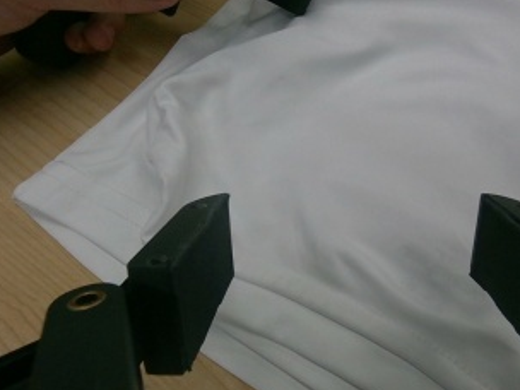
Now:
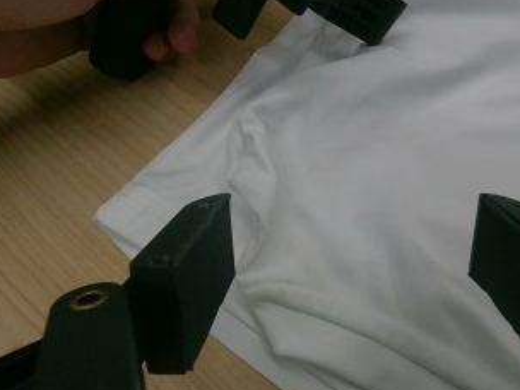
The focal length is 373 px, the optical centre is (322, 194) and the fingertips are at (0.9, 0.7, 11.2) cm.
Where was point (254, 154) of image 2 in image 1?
[167, 126]
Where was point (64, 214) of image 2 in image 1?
out of view
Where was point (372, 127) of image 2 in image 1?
[285, 101]
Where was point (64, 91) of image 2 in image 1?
out of view
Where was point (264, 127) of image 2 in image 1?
[179, 103]
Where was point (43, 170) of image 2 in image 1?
out of view
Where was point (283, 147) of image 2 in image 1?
[201, 124]
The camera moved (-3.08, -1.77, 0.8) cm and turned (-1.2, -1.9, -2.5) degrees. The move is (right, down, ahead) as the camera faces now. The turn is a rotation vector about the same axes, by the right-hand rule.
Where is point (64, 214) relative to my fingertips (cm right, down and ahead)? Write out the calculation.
Same point in image 1: out of view, so can't triangulate
Depth by eye ≈ 15.4 cm
Right of the camera ≈ -10.8 cm
Down from the camera ≈ 0.8 cm
From the fingertips = (right, down, depth) - fingertips = (-10.8, 0.8, 15.4) - (0.9, 0.7, 11.2) = (-11.7, 0.1, 4.2) cm
Between the fingers? no
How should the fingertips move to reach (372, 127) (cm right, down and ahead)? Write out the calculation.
Same point in image 1: (285, 101)
Lens distortion: small
Without the rotation = (285, 101) rotated by (1.2, 1.9, 2.5) degrees = (302, 92)
Disparity in x = 302 - 372 = -70 px
Pixels from centre = 302 - 322 = -20 px
Depth = (focal length * move right - pixels from centre * move ahead) / disparity = (373 * (-3.08) - (-20) * 0.8) / (-70) = (-1148.84 - (-16)) / (-70) = -1132.84 / (-70) = 16.2 cm
Right of the camera = (x - centre x) * depth / focal length = (372 - 322) * 16.2 / 373 = 2.2 cm
Down from the camera = (y - centre y) * depth / focal length = (127 - 194) * 16.2 / 373 = -2.9 cm
From the fingertips = (right, down, depth) - fingertips = (2.2, -2.9, 16.2) - (0.9, 0.7, 11.2) = (1.3, -3.6, 5.0) cm
Between the fingers? no
